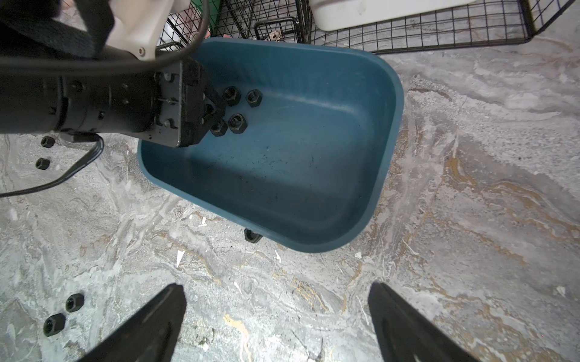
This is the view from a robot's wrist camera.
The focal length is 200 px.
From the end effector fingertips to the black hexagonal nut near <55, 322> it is 36.3 cm.
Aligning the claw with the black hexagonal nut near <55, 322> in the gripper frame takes 29.5 cm to the left and 18.9 cm down.
